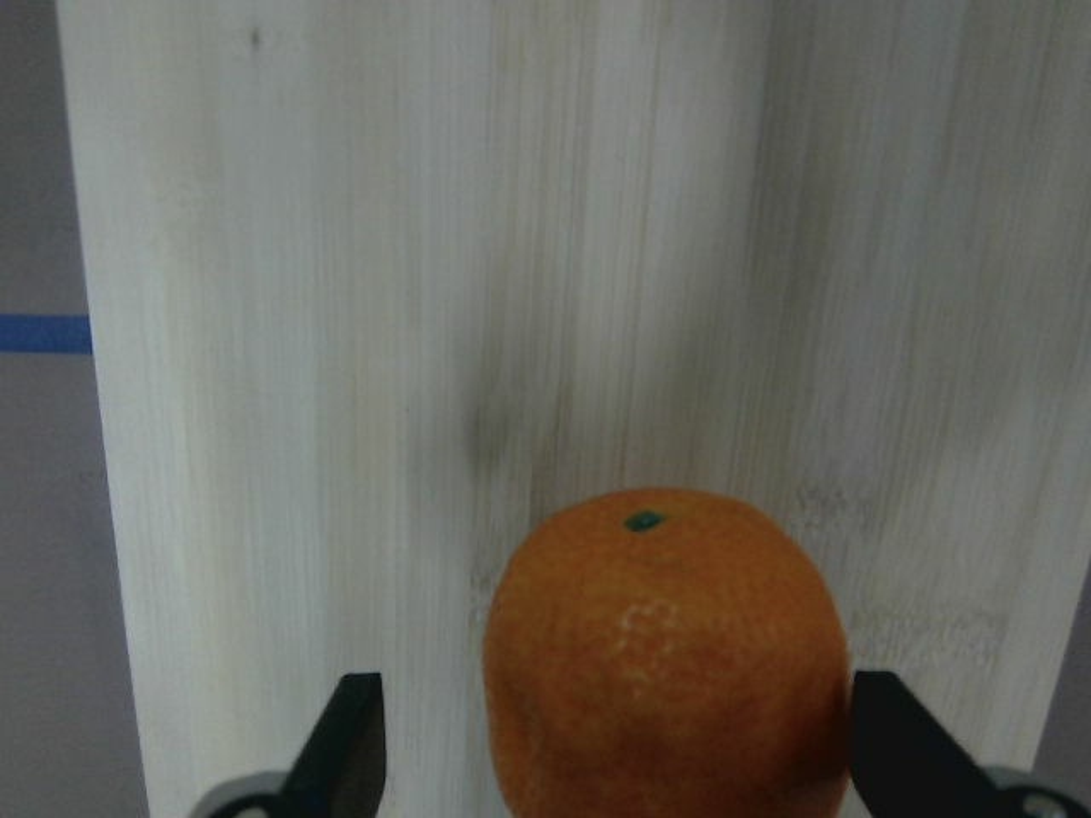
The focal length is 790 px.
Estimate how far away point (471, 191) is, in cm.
15.5
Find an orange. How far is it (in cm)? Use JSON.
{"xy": [669, 655], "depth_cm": 12.9}
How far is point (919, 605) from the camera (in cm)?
17.9
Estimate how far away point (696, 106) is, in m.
0.15
